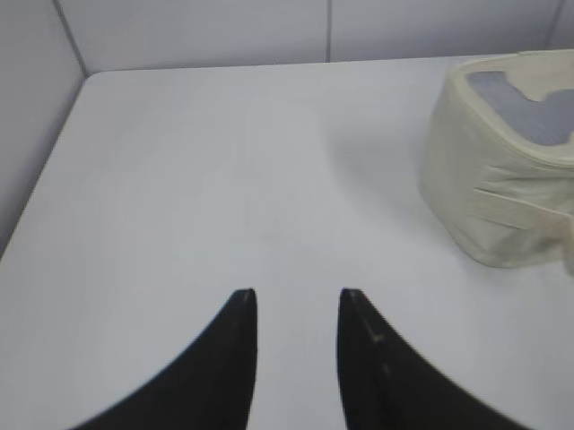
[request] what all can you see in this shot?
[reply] a pale flat surface with raised walls, a beige item with a gray patch, and two dark gripper fingers.
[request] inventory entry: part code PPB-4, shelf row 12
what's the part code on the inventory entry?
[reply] PPB-4
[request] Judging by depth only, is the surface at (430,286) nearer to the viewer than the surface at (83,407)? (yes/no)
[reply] no
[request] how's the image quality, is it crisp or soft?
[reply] it's a bit soft and blurry, with fairly even, muted light.
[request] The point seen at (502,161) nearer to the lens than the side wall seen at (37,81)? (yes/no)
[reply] yes
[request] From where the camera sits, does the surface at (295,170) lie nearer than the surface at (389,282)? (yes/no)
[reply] no
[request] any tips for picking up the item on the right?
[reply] move over to the right first since it's partly out of frame, then grip it gently in case it's soft.
